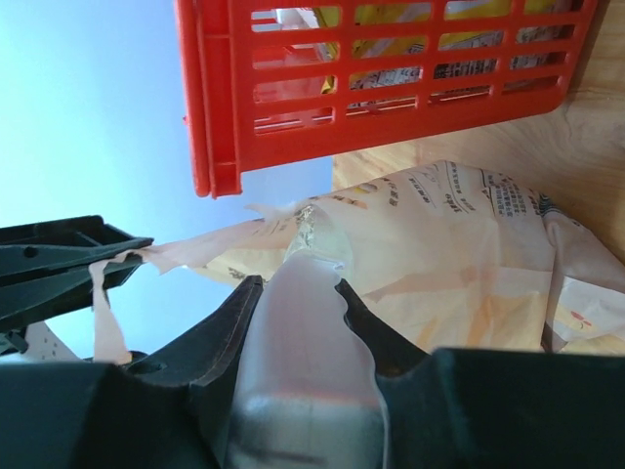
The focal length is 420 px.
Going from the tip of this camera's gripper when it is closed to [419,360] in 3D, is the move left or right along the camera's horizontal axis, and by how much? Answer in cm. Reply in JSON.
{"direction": "right", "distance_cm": 3.2}

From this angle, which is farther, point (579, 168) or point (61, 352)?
point (61, 352)

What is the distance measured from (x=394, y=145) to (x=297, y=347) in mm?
489

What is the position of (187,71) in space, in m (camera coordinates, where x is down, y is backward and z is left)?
(-0.070, -0.177, 0.054)

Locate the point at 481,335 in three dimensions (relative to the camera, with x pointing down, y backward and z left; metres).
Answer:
(0.061, -0.257, -0.102)

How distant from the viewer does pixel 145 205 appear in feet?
2.641

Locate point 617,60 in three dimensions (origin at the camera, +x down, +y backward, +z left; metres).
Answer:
(-0.101, -0.247, -0.176)

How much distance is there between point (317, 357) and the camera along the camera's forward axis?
0.080 metres

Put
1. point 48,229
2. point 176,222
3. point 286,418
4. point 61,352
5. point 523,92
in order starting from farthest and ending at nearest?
point 176,222 > point 61,352 > point 48,229 > point 523,92 > point 286,418

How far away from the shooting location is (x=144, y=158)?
2.519 ft

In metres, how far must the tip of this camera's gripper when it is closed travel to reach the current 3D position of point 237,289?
0.028

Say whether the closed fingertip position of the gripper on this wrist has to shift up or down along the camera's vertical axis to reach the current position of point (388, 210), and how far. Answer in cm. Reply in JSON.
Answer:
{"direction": "up", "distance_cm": 3.0}

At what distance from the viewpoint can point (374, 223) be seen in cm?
21.5

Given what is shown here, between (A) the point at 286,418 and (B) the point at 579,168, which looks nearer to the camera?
(A) the point at 286,418

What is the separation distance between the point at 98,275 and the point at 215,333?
0.729ft

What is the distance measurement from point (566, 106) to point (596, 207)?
0.070 meters

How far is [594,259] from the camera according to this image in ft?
0.814

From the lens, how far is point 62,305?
30.9cm

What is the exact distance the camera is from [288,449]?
65mm

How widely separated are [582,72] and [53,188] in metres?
0.803

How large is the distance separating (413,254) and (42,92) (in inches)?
28.64

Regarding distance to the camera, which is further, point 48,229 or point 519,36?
point 48,229

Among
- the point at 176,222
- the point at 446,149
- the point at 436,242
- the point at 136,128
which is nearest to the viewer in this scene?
the point at 436,242

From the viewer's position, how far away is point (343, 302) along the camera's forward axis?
4.37 inches

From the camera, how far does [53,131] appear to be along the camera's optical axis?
2.318 feet

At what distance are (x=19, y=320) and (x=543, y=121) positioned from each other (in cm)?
40.2

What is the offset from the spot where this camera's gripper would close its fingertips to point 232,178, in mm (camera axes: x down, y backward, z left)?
(-46, -62, 28)
